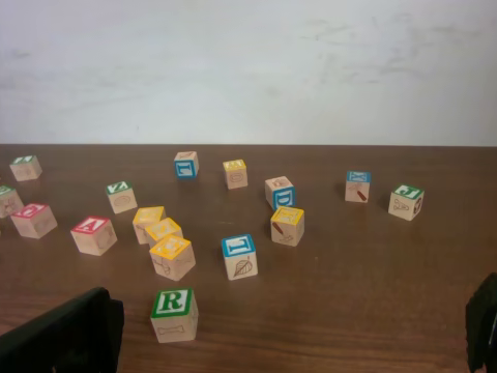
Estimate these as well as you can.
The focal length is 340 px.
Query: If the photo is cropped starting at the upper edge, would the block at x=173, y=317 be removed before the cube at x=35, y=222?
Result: No.
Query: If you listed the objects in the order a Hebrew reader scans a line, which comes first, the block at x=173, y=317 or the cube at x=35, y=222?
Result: The block.
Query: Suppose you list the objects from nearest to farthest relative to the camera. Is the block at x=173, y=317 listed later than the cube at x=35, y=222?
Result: No.
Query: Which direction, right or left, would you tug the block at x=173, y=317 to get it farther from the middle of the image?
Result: Left.
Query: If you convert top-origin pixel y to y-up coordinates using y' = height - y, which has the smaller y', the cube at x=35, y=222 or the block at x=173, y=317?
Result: The block.
